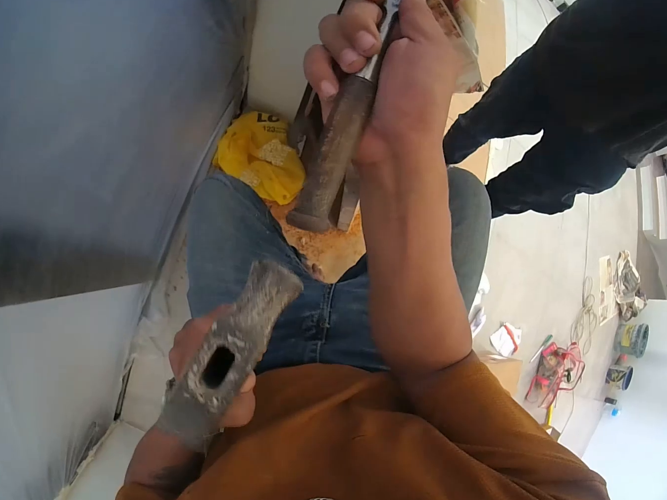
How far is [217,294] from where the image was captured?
0.45 metres

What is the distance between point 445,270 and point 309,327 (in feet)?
0.83

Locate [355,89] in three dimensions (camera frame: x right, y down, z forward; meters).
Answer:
(0.013, -0.089, 0.152)

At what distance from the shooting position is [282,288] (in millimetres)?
126

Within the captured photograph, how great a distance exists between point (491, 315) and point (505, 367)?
0.33 m

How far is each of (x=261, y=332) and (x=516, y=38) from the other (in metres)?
2.51

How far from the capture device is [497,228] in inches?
51.11

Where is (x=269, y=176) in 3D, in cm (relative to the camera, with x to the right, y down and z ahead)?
(-21.7, -25.2, 100.6)

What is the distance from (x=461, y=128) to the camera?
84.7cm

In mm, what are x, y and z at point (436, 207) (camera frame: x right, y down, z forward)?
(70, -29, 197)

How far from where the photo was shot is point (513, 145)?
1.36 meters

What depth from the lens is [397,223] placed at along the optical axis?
0.21m

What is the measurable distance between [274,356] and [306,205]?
291 mm

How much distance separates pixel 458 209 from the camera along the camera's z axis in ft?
1.50

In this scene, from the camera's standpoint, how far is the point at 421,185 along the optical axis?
0.606ft

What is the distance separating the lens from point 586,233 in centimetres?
163.8

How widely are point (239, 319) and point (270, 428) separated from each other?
18.7cm
